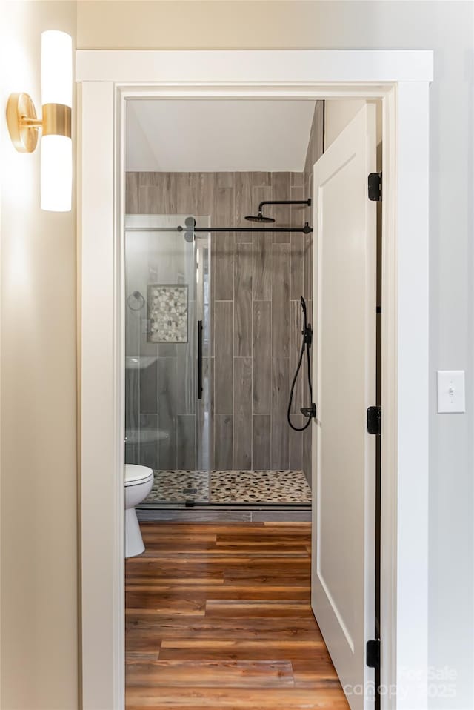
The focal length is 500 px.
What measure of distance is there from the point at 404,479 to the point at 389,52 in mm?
1200

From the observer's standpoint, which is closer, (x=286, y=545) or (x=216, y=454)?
(x=286, y=545)

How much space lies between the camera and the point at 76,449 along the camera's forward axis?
4.78 feet

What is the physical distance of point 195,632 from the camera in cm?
212

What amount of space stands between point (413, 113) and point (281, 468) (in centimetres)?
339

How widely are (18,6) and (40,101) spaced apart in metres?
0.19

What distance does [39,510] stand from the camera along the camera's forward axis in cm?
123

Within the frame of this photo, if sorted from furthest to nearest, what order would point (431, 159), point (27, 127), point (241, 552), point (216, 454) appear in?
point (216, 454)
point (241, 552)
point (431, 159)
point (27, 127)

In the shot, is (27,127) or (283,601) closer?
(27,127)

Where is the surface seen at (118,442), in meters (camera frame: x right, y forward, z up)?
(-0.35, 1.47, -0.26)

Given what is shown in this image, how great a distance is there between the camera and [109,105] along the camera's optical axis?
1.42 m

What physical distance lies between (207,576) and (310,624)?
631 millimetres

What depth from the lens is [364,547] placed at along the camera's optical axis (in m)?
1.55

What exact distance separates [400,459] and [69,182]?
1.11 m

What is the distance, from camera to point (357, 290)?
1644 millimetres

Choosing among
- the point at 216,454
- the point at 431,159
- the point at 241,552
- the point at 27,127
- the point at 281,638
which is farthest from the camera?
the point at 216,454

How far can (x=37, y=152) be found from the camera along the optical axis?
3.90 feet

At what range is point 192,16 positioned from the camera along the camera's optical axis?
141 centimetres

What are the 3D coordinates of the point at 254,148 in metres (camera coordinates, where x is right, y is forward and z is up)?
(0.14, 4.00, 1.65)

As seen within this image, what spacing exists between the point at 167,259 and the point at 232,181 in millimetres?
1291

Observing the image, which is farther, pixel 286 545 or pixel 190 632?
pixel 286 545

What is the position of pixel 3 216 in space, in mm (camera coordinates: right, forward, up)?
(-483, 1033, 285)

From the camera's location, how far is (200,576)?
8.51 ft
